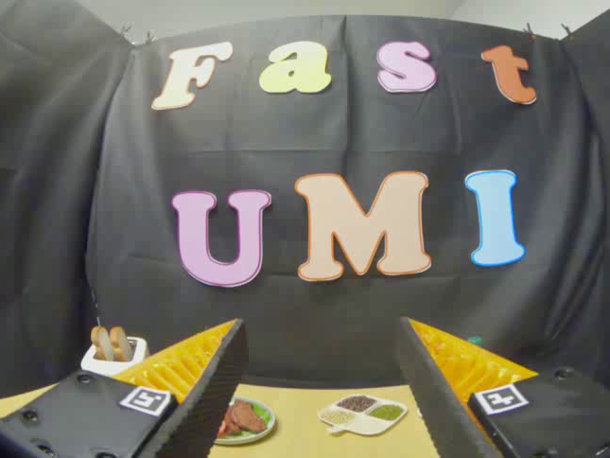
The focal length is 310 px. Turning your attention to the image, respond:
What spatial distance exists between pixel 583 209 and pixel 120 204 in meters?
1.489

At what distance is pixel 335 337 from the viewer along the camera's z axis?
791 mm

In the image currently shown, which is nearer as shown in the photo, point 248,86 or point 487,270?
point 487,270

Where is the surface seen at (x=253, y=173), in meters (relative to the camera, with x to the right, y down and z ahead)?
(-0.145, -0.175, 0.848)

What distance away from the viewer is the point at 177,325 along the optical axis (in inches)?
33.27

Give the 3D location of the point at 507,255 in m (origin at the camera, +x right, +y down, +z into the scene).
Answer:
(0.562, 0.098, 0.736)

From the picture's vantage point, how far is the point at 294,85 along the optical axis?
0.860 meters

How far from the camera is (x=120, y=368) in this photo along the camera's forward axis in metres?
0.457

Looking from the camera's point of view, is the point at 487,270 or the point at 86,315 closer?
the point at 487,270

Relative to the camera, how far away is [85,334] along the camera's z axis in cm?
84.0

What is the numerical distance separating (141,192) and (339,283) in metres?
0.677

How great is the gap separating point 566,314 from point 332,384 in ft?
2.477

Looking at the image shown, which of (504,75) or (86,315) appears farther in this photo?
(86,315)

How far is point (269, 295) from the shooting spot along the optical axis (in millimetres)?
820

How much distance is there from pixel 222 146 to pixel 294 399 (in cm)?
81.7

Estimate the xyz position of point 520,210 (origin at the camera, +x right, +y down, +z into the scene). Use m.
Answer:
(0.618, -0.046, 0.738)

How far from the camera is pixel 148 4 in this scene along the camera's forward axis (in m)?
1.410

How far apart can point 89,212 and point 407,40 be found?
129.9 cm

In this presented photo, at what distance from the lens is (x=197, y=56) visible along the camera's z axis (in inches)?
36.08

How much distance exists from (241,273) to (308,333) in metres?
0.259

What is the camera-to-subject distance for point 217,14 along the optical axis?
5.424ft
